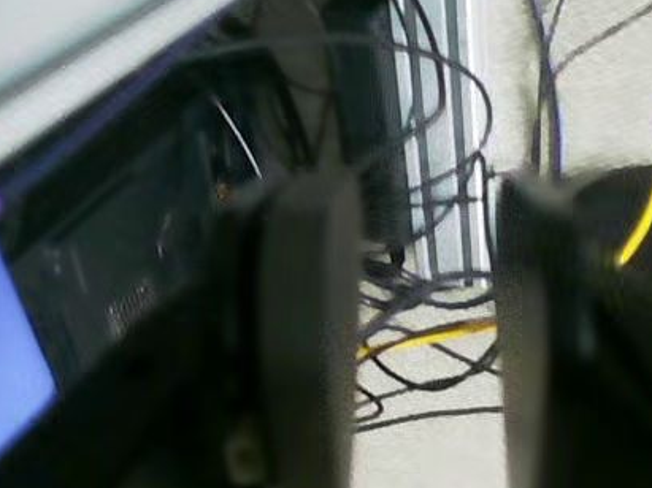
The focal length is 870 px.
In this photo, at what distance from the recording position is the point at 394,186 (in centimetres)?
69.2

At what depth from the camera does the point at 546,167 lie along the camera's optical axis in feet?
2.258

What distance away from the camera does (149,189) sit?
618 millimetres

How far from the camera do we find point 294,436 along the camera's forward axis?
92 mm

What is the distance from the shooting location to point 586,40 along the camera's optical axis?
62.7 centimetres

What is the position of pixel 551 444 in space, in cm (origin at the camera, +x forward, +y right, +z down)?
(9.0, 2.4, 2.1)

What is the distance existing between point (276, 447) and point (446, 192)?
1.974ft

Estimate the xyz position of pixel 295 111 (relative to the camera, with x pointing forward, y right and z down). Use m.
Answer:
(0.710, -0.021, -0.105)

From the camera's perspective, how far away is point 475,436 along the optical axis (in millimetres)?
876

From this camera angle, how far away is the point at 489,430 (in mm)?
868

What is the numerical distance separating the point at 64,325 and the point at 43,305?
22mm

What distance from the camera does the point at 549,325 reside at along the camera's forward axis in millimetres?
87

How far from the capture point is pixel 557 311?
0.286 ft

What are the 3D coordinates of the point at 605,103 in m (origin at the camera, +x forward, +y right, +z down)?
(0.645, 0.213, -0.106)
